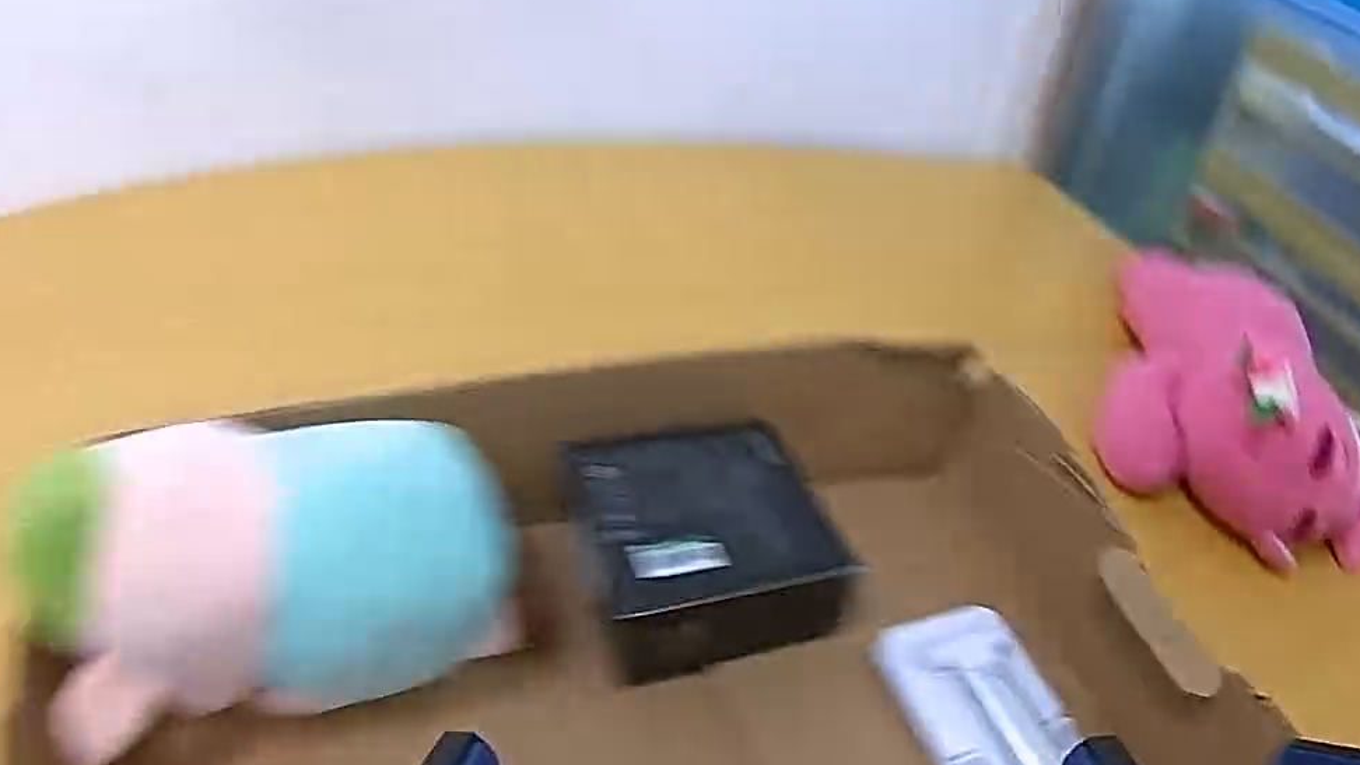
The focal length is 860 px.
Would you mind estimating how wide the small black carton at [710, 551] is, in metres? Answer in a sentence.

The physical width of the small black carton at [710, 551] comes out to 0.100 metres.

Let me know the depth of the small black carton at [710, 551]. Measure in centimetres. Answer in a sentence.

The small black carton at [710, 551] is at a depth of 33.2 centimetres.

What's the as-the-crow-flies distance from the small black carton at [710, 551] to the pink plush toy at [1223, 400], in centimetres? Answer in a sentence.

The real-world distance between the small black carton at [710, 551] and the pink plush toy at [1223, 400] is approximately 34.6 centimetres.

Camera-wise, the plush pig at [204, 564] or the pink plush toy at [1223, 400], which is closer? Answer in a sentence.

Comparing how far the plush pig at [204, 564] and the pink plush toy at [1223, 400] are from the camera, the nearer is the plush pig.

